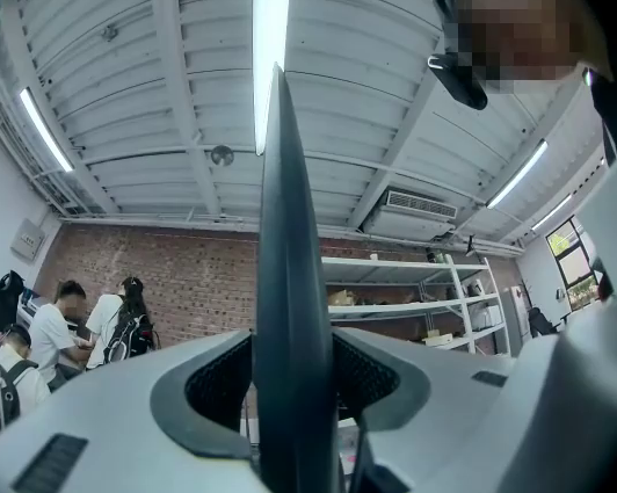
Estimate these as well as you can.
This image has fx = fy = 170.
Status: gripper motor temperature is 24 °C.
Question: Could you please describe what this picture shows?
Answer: The picture shows a wide-angle view of an indoor room with a white ribbed ceiling, a brick wall, white shelves and several people on the left, seen past a dark, pointed part in the foreground.

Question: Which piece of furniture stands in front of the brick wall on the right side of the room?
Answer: A white shelving unit

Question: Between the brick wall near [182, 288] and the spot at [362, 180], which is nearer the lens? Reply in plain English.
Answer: Of the spot at [362, 180] and the brick wall near [182, 288], the one in front from the camera's view is the brick wall near [182, 288].

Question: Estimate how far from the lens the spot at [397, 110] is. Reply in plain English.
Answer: In this image, the depth of the spot at [397, 110] is roughly 1.32 m.

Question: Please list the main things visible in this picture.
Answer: People, backpacks, shelves, brick wall, ceiling lights, air conditioner, window

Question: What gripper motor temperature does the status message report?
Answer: 24 °C

